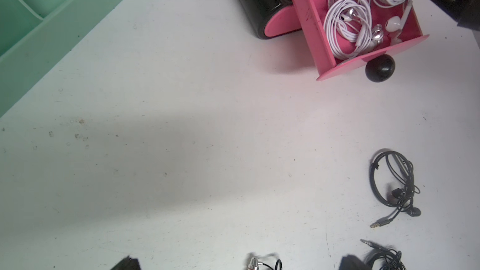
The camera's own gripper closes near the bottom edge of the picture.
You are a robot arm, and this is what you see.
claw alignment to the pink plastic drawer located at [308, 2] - 69 mm to the right; 114 mm up
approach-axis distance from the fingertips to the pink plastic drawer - 193 mm
